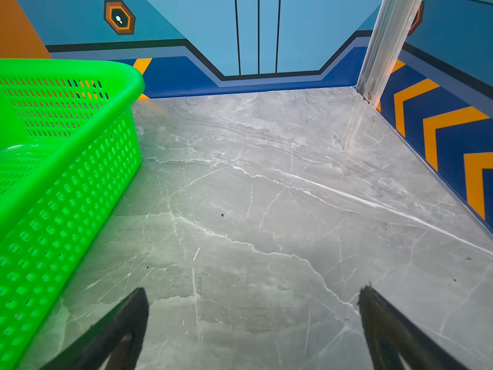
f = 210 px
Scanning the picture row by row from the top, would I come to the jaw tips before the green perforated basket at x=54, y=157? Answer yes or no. No.
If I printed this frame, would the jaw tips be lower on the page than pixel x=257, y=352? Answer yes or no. No.
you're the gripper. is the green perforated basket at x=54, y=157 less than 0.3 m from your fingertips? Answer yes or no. Yes.
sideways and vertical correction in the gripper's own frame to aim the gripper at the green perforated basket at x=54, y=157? 0.120 m to the left and 0.042 m up.
